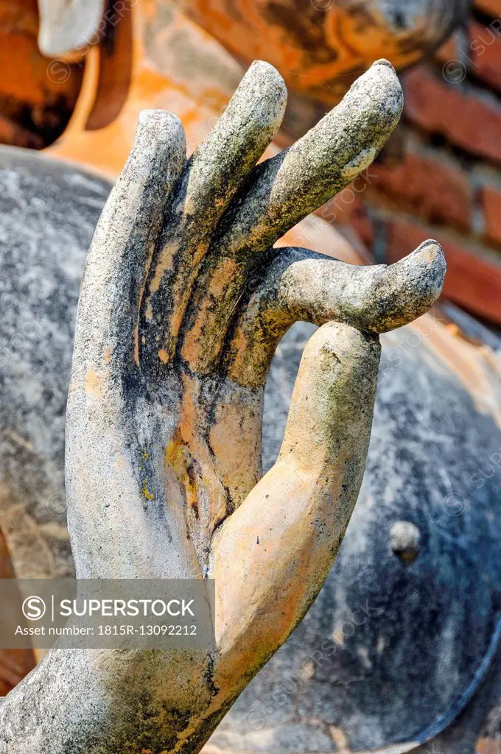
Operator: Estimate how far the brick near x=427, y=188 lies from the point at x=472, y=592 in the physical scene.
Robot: 1.12 meters
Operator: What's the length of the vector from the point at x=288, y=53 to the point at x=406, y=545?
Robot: 0.79 meters
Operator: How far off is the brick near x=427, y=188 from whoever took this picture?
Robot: 3.00 meters
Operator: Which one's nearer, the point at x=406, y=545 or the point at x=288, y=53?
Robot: The point at x=406, y=545
